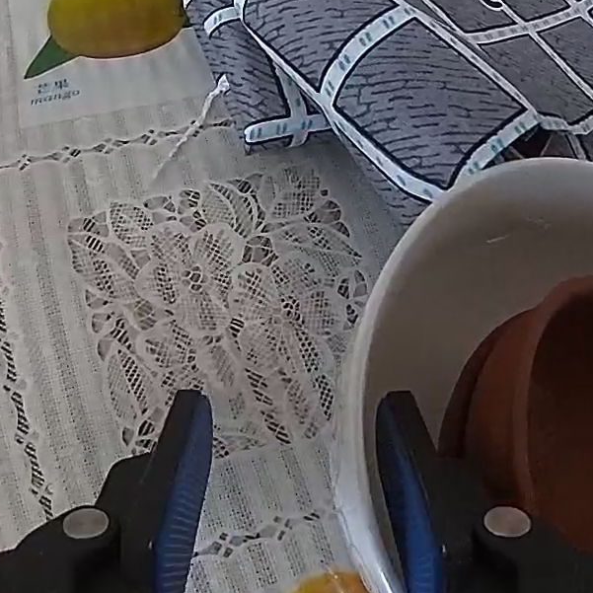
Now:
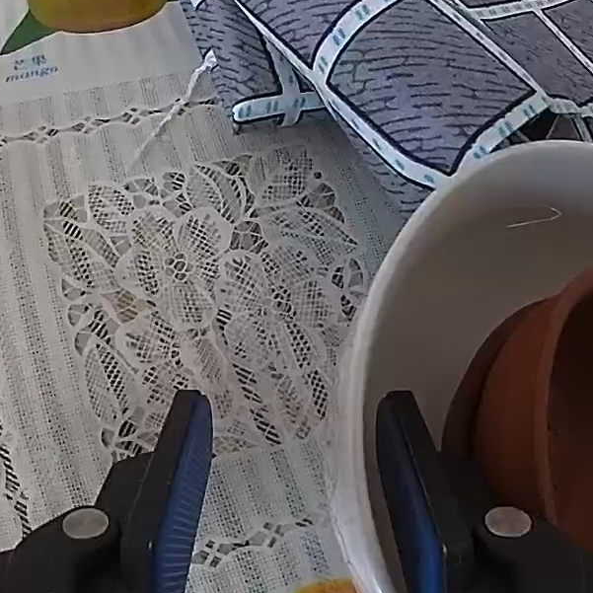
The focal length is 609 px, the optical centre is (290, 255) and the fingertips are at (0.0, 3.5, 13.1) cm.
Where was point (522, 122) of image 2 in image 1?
[513, 139]
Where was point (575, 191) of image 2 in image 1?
[563, 205]
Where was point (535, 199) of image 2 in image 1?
[524, 213]
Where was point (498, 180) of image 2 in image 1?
[490, 194]
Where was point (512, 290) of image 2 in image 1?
[506, 299]
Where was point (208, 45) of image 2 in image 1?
[221, 70]
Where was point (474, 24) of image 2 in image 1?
[469, 48]
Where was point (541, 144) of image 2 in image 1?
[531, 161]
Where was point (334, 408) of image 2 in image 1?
[339, 409]
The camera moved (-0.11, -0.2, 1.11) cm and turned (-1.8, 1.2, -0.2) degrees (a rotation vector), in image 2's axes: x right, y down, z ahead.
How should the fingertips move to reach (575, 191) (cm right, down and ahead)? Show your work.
Same point in image 1: (563, 205)
Lens distortion: too large to triangulate
Estimated depth: about 12.3 cm
Right of the camera: about 6.3 cm
Down from the camera: about -1.4 cm
Offset = (right, down, depth) - fingertips = (6.3, -1.4, 12.3) - (0.0, 3.5, 13.1) = (6.3, -4.9, -0.8) cm
Would the fingertips close on that exact spot? no
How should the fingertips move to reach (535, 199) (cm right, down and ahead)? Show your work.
Same point in image 1: (524, 213)
Lens distortion: noticeable, but triangulation still works here
Corrected for the turn = (524, 213) rotated by (1.8, -1.2, 0.2) degrees = (510, 195)
Disparity in x = 510 - 535 = -25 px
Pixels from centre = 510 - 290 = 220 px
Depth = (focal length * move right - pixels from centre * move ahead) / disparity = (609 * (-0.11) - 220 * 1.11) / (-25) = (-66.99 - 244.2) / (-25) = -311.19 / (-25) = 12.4 cm
Right of the camera: about 5.3 cm
Down from the camera: about -1.2 cm
Offset = (right, down, depth) - fingertips = (5.3, -1.2, 12.4) - (0.0, 3.5, 13.1) = (5.3, -4.7, -0.7) cm
Would the fingertips close on that exact spot? no
